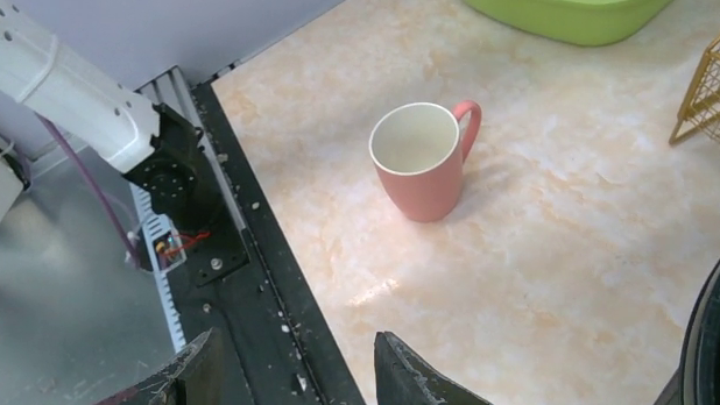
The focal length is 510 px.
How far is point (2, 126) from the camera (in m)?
0.756
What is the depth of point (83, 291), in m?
0.648
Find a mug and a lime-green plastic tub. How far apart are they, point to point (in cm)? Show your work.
Mug: at (418, 150), depth ≈ 50.7 cm
Lime-green plastic tub: at (577, 16), depth ≈ 50.5 cm
Gap across the image ≈ 21.2 cm
Depth gap = 50.7 − 50.5 = 0.2 cm
Total distance = √(gap across the image² + depth gap²) = √(21.2² + 0.2²) = 21.2 cm
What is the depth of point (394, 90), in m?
0.624
